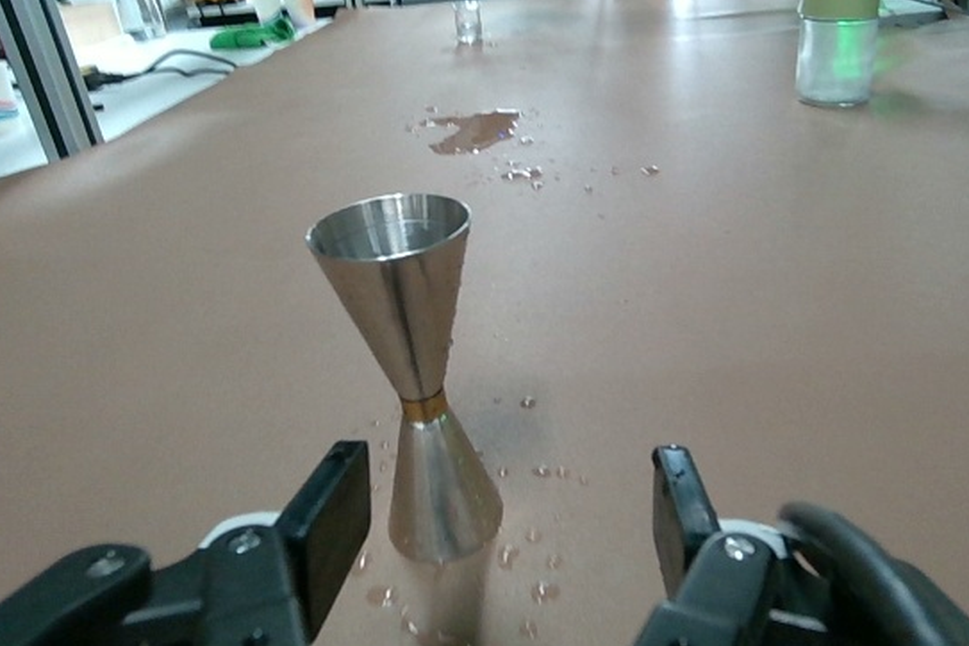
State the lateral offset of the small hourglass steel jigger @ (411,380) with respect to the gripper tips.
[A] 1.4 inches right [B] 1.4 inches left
[B]
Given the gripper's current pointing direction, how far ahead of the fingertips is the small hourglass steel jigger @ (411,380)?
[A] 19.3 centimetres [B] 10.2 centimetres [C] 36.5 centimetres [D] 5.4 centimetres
[D]
